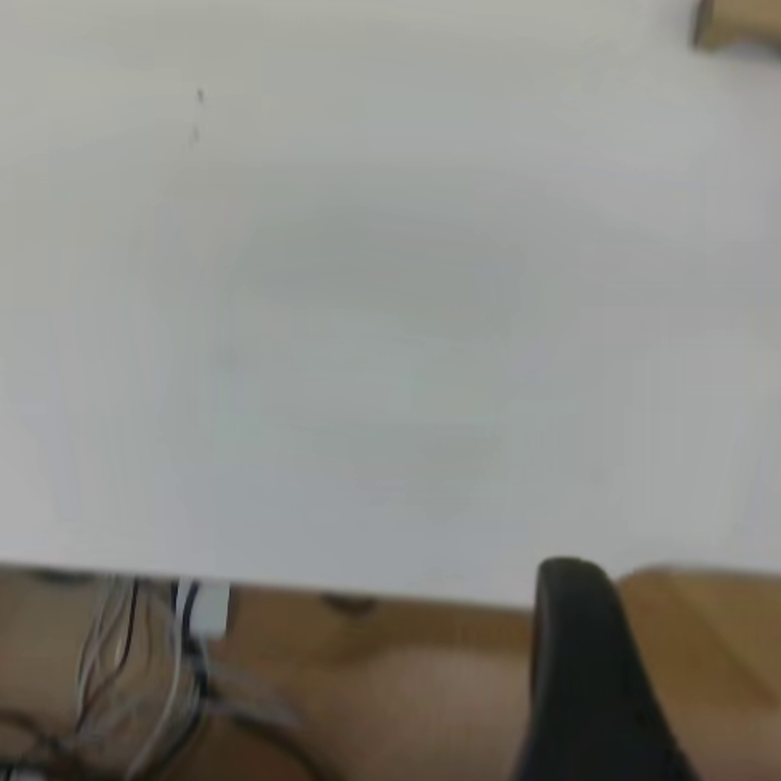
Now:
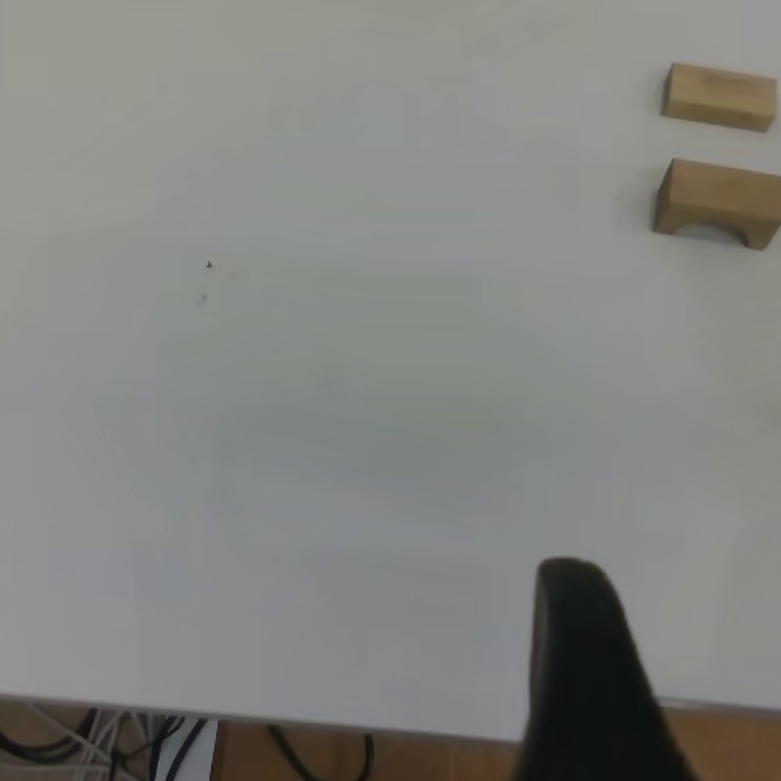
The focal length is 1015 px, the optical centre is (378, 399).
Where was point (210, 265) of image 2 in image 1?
[200, 95]
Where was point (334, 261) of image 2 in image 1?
[336, 89]
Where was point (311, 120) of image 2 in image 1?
out of view
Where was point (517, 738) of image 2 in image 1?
[529, 603]
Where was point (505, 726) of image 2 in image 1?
[515, 592]
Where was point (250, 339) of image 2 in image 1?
[244, 181]
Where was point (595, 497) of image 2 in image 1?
[615, 353]
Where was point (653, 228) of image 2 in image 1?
[694, 45]
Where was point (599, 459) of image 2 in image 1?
[620, 312]
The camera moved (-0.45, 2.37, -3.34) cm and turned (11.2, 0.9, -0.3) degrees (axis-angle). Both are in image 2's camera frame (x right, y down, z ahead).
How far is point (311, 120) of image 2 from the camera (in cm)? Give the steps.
In image 1: out of view, so can't triangulate
Depth by eye ≈ 60.8 cm
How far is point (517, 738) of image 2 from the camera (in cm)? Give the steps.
In image 1: (529, 603)
Lens distortion: small
Without the rotation = (529, 603) rotated by (-11.2, -0.9, 0.3) degrees = (520, 821)
Shift in y = 821 - 738 = 83 px
Pixels from centre = 821 - 399 = 422 px
Depth = (focal length · move down - pixels from centre · move ahead) / shift = (1015 · 2.37 - 422 · (-3.34)) / 83 = (2405.55 - (-1409.48)) / 83 = 3815.03 / 83 = 46.0 cm
